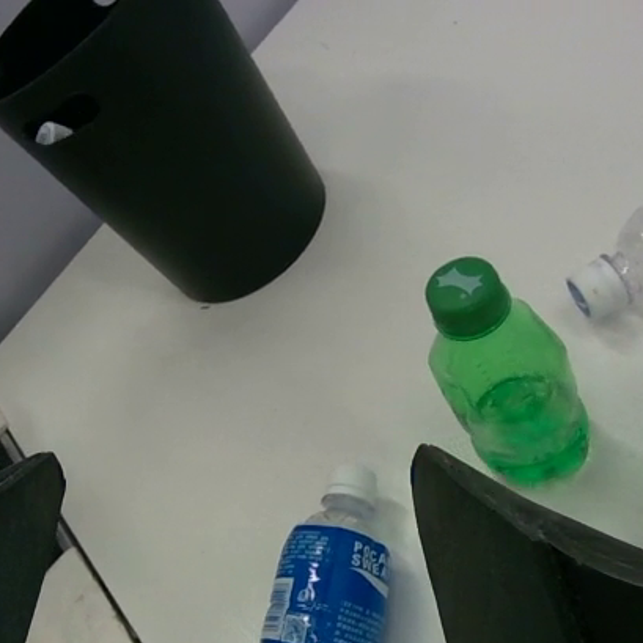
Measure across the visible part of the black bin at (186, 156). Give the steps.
Physical span ≈ 16.7 cm
Edges: (92, 208), (242, 42)
Span in the image = √((242 - 92)² + (208 - 42)²) = 224 px
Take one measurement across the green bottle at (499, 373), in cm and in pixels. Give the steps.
Physical span ≈ 5.5 cm
Edges: (448, 403), (558, 339)
Span in the image = √((558 - 448)² + (403 - 339)²) = 127 px
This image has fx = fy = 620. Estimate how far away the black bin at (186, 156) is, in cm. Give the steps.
Depth = focal length × physical span / span in the image = 620 × 16.7 / 224 = 46.2 cm
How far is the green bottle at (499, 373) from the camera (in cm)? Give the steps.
Depth = focal length × physical span / span in the image = 620 × 5.5 / 127 = 26.9 cm
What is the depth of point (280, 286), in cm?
54.6
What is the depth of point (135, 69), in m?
0.395
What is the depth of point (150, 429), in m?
0.543
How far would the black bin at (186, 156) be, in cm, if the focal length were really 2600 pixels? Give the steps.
Depth = focal length × physical span / span in the image = 2600 × 16.7 / 224 = 193.8 cm
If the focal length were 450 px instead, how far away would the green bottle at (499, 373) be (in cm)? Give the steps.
Depth = focal length × physical span / span in the image = 450 × 5.5 / 127 = 19.5 cm
